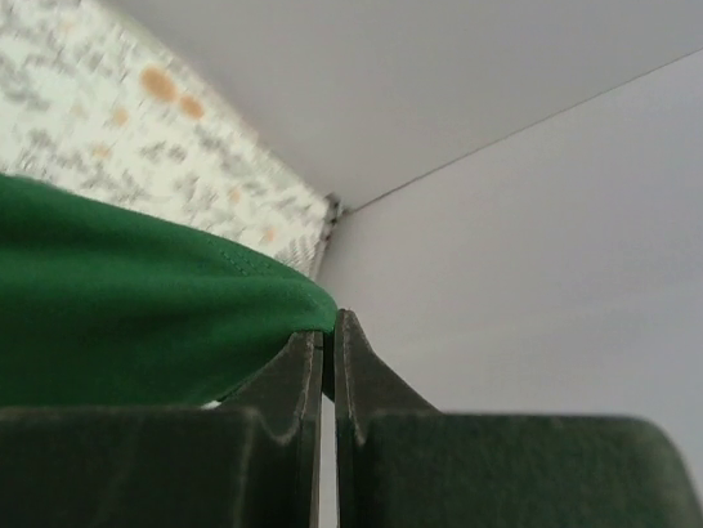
The estimated depth of the stitched hem seen at (245, 260) from the camera is 6 inches.
From the stitched hem seen at (245, 260) to the point at (537, 273) it is 14 inches.
The depth at the point at (289, 93) is 23 inches.
The point at (623, 241) has a depth from the camera of 16 inches.
The distance between the lens and the point at (537, 273) is 18 inches.
The point at (507, 259) sits 19 inches from the camera.
The estimated depth of the point at (668, 327) from the camera is 14 inches.
The distance from the point at (236, 492) to the point at (668, 327) is 15 inches.
